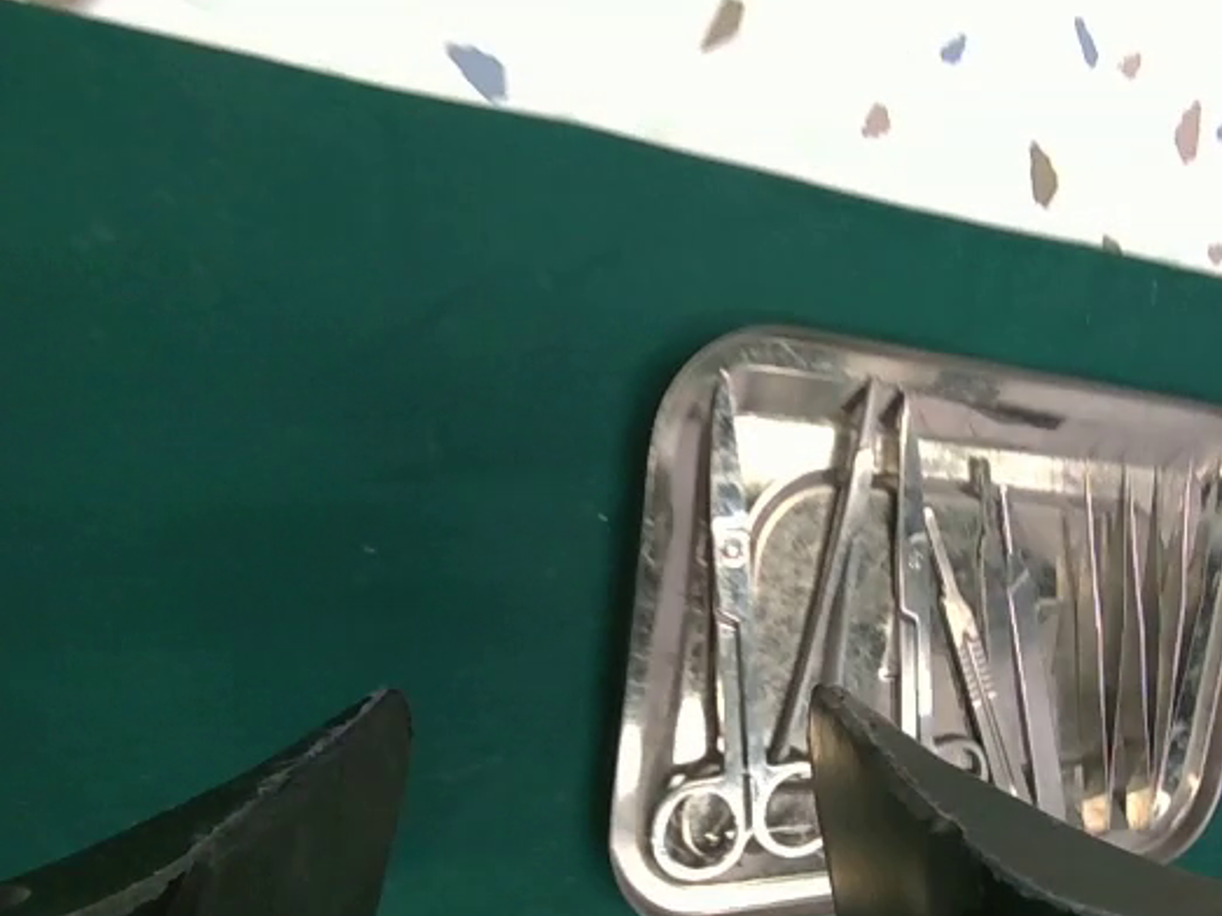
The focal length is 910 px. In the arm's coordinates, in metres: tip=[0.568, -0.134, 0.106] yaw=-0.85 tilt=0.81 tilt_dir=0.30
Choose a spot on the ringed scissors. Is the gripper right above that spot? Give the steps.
Ringed scissors: at (734, 681)
Where the gripper would land: (492, 611)
Offset right in the picture ≈ 0.066 m
Offset up in the picture ≈ -0.025 m
Picture right, in the arm's axes = (cos(yaw), sin(yaw)) = (cos(-0.85), sin(-0.85)) = (0.660, -0.751)
Picture up, in the arm's axes = (-sin(yaw), cos(yaw)) = (0.751, 0.660)
Move = offset right × picture right + offset up × picture up = 0.066 × (0.660, -0.751) + (-0.025) × (0.751, 0.660) = (0.025, -0.066) m
New position = tip + move = (0.568, -0.134) + (0.025, -0.066) = (0.593, -0.200) m
Length of the move = √(0.025² + (-0.066)²) = 0.071 m
Lined up (within 0.02 m)? 0.071 ≥ 0.02, so no
